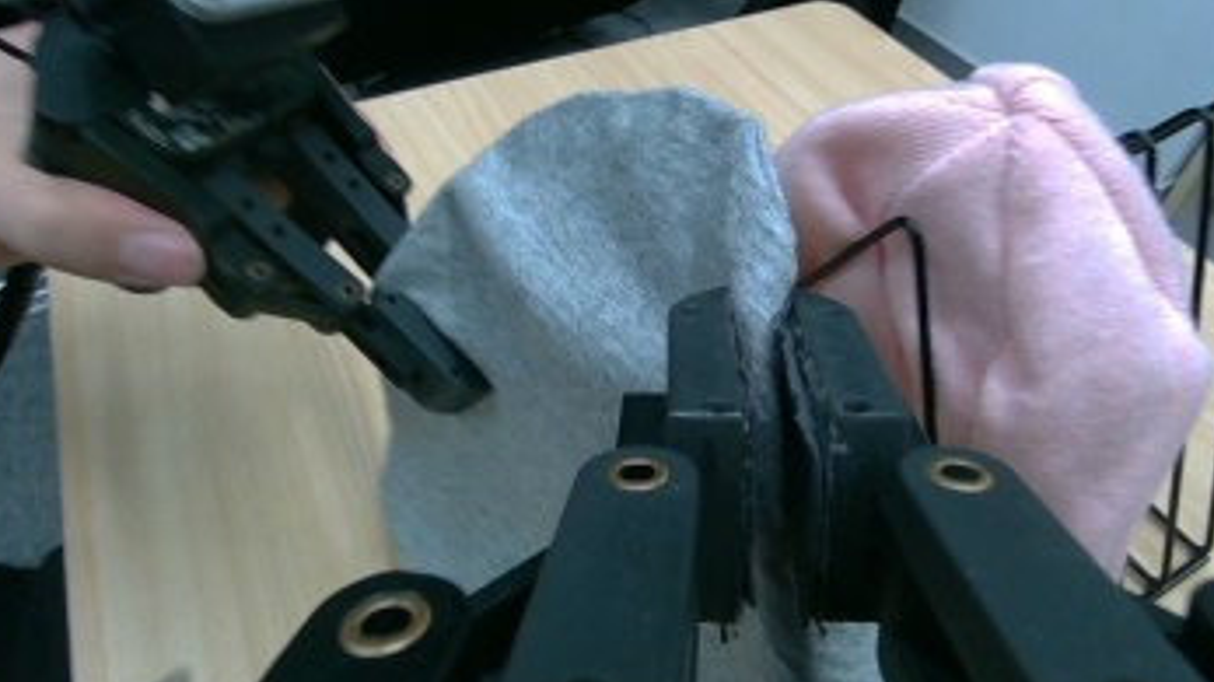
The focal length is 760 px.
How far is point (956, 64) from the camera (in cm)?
167.8
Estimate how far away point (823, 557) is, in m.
0.079
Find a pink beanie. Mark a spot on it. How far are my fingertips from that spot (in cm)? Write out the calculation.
Where the fingertips would meet: pixel (751, 348), depth ≈ 11.2 cm
Pink beanie: pixel (984, 155), depth ≈ 18.5 cm
Ahead = object depth - fingertip depth = 18.5 - 11.2 = 7.3 cm
Right of the fingertips ≈ 6.3 cm
Down from the fingertips ≈ -4.3 cm
Straight-line distance = √(ahead² + right² + down²) = √(7.3² + 6.3² + (-4.3)²) = 10.6 cm
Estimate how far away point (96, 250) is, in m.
0.179
